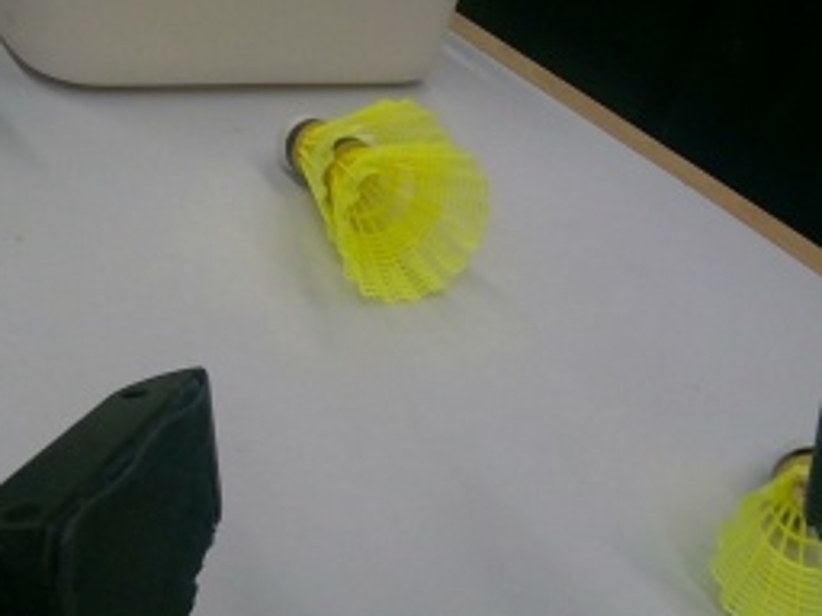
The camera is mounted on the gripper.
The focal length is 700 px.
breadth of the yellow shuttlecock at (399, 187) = 6 cm
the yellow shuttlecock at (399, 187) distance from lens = 29 cm
